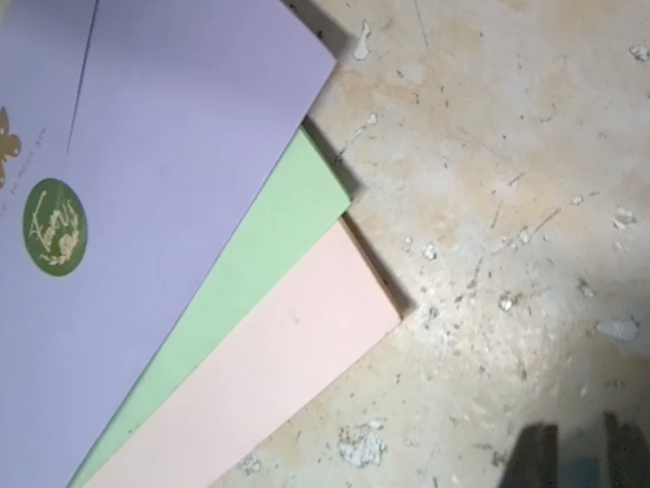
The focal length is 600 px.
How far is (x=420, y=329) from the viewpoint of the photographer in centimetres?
18.1

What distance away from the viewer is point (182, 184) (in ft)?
0.72

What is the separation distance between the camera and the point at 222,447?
23.3 cm

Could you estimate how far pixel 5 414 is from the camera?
290 mm

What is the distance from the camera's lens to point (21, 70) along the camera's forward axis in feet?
0.83

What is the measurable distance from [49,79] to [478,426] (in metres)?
0.18

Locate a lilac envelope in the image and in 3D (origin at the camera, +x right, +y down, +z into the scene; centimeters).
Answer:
[118,197], at (-6.2, -1.7, 23.7)

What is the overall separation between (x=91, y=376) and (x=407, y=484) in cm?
12.1

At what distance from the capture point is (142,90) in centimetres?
22.2

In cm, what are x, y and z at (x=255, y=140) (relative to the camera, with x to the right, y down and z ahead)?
(-1.9, -2.9, 19.8)

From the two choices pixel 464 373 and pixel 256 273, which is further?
pixel 256 273

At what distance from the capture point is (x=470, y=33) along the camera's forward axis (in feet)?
0.50

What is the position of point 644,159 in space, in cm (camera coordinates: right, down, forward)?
(7.5, -1.7, 13.2)

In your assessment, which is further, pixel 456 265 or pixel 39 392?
pixel 39 392

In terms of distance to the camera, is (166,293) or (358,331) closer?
(358,331)

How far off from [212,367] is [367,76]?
0.10 metres

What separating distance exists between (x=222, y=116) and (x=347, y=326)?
70 mm

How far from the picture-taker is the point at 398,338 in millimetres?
186
